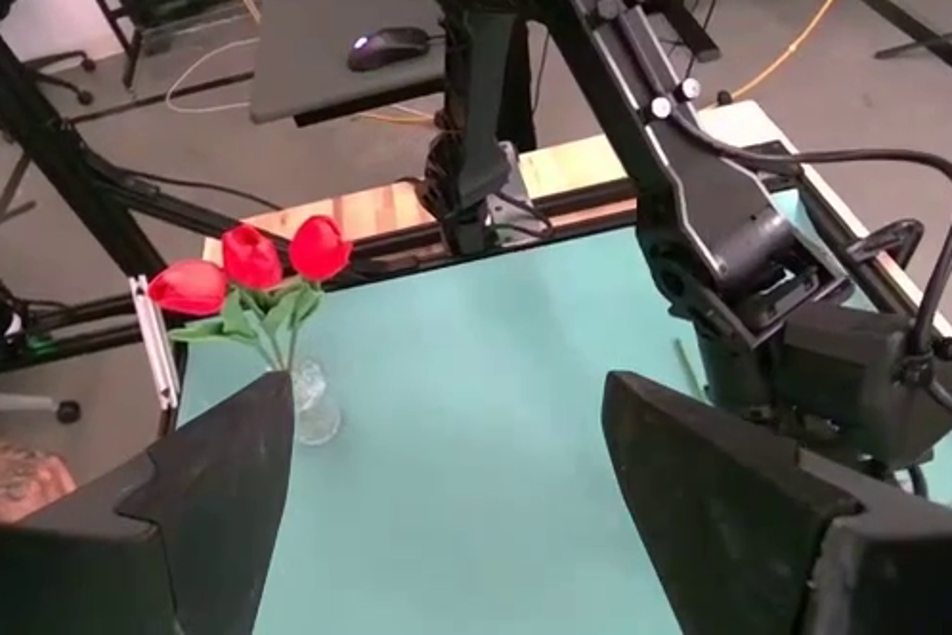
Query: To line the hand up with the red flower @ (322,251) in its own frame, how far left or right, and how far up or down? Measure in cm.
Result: 5.9 centimeters left and 5.0 centimeters down
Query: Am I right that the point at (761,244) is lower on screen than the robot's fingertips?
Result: No
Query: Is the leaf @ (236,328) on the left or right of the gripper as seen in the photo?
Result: Left
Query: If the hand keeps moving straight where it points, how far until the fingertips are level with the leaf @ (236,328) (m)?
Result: Approximately 0.302 meters
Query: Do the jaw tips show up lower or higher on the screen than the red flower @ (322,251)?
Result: Lower
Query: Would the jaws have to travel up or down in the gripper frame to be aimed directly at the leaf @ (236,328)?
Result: Down
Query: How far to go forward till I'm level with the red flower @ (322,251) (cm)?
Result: Approximately 25.3 centimeters
